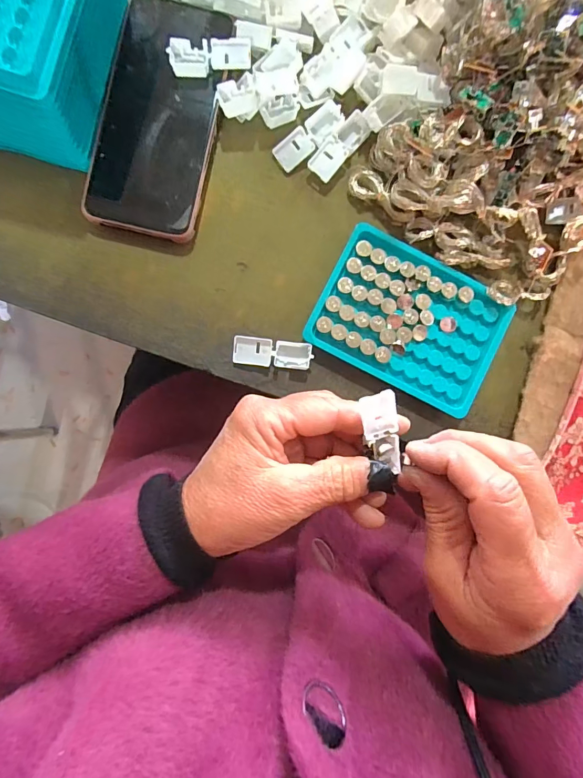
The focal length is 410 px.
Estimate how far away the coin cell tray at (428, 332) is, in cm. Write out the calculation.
Edge pixels: (328, 279), (492, 363)
Real size ≈ 13.3 cm
Size in the image = sqrt((492 - 328)^2 + (363 - 279)^2) = 184 px
Depth = focal length * real size / size in the image = 410 * 13.3 / 184 = 29.6 cm
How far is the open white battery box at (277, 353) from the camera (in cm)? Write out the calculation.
Edge pixels: (232, 349), (313, 358)
Real size ≈ 5.8 cm
Size in the image = sqrt((313 - 232)^2 + (358 - 349)^2) = 81 px
Depth = focal length * real size / size in the image = 410 * 5.8 / 81 = 29.4 cm
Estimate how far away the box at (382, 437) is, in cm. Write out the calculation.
Edge pixels: (381, 391), (397, 475)
Real size ≈ 4.8 cm
Size in the image = sqrt((397 - 381)^2 + (475 - 391)^2) = 86 px
Depth = focal length * real size / size in the image = 410 * 4.8 / 86 = 22.9 cm
